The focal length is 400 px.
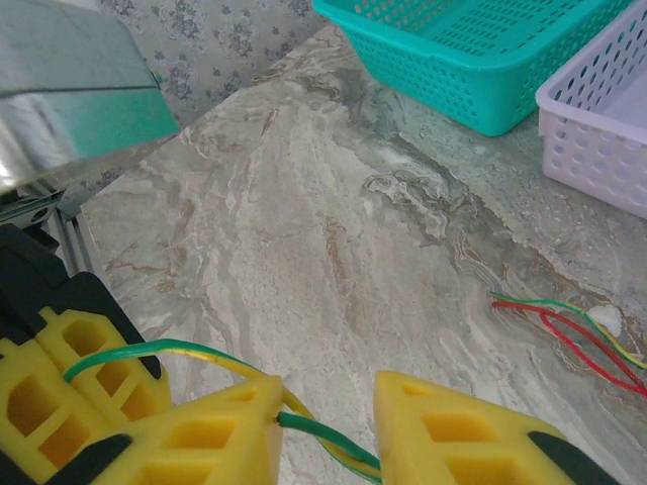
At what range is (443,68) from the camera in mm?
317

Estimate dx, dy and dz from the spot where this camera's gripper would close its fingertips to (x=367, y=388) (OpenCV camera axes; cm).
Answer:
(2.9, 6.7, 18.3)

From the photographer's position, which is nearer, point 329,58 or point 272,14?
point 329,58

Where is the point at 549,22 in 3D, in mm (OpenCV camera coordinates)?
(244, -240, 425)

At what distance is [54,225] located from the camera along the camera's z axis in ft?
1.75

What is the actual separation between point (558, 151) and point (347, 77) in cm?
29.3

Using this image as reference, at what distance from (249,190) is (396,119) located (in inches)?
7.01

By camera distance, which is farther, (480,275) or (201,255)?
(201,255)

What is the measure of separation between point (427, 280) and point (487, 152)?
0.14m

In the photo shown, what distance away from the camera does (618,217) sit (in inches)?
11.23

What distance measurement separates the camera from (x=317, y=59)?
0.55 m

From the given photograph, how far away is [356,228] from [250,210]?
4.91 inches

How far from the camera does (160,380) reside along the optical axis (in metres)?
0.12

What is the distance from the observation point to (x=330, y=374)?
291 mm

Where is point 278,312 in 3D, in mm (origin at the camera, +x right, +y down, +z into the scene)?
(-39, 59, 336)

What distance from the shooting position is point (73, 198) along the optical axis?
57.7 centimetres

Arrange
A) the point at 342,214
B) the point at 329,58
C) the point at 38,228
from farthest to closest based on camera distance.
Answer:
the point at 329,58, the point at 342,214, the point at 38,228

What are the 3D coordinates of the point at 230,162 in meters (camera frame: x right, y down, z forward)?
(-0.114, -0.098, 0.479)

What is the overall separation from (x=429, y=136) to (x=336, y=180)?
10.2 cm

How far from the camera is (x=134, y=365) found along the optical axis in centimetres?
11.3

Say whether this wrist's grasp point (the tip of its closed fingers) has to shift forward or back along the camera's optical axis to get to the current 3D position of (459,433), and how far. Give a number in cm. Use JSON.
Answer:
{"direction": "back", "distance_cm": 2.1}

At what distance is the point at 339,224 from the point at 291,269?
60 mm

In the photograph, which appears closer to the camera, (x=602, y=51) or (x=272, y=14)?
(x=602, y=51)

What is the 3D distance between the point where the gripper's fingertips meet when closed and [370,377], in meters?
0.20

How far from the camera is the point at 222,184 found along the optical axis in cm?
46.0

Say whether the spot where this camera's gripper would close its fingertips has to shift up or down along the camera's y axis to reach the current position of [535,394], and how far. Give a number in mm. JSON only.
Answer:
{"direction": "down", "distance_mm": 58}

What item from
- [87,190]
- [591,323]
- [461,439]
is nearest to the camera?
[461,439]
